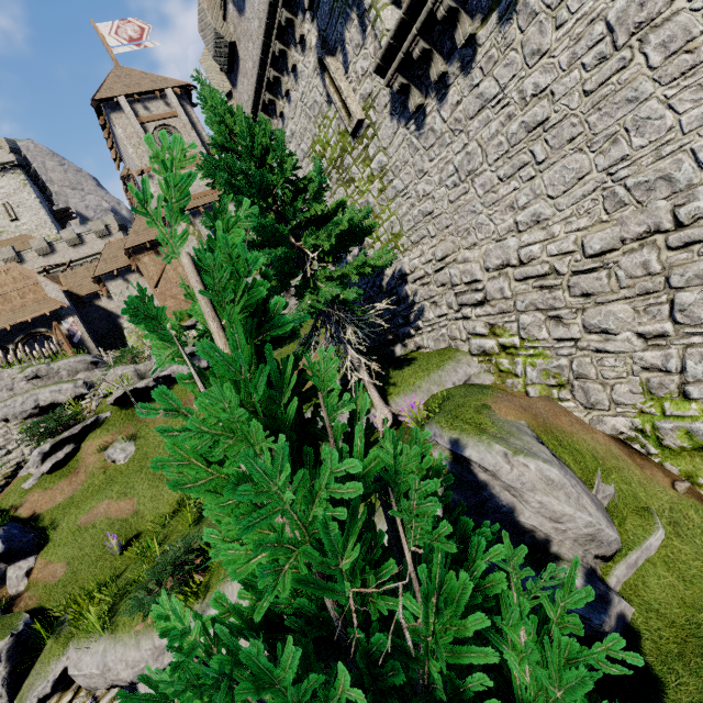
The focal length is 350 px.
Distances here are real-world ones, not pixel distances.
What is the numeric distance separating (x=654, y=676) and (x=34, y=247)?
54.0m

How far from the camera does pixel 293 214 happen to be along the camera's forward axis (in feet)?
31.6

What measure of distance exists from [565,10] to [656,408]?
22.7ft

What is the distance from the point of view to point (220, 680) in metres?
0.93

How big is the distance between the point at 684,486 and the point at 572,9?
26.1ft

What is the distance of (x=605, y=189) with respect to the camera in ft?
20.6

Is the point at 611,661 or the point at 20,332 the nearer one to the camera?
the point at 611,661

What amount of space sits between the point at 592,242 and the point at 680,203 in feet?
4.10

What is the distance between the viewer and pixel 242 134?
8.75 m

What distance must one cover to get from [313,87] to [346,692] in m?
13.9

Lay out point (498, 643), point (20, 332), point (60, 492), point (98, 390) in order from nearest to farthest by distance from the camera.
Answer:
point (498, 643) → point (60, 492) → point (98, 390) → point (20, 332)

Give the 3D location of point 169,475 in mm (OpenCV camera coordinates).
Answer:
(-804, 546, 1554)

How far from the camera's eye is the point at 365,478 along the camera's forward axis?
1448 mm

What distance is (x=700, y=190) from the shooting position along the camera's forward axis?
5.32m

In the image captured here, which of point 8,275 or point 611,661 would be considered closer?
point 611,661

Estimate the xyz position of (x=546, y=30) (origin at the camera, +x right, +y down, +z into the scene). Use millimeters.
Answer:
(3263, -5377, 5883)

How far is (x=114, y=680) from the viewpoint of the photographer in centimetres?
773

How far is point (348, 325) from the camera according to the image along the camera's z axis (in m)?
10.1

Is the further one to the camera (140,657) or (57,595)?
(57,595)

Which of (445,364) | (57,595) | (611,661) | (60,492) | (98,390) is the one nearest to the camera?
(611,661)

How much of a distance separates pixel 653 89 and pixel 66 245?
51.7 metres

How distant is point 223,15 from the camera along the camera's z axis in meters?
12.5

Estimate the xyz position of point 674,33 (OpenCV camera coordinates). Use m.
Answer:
(4.42, -4.34, 4.80)
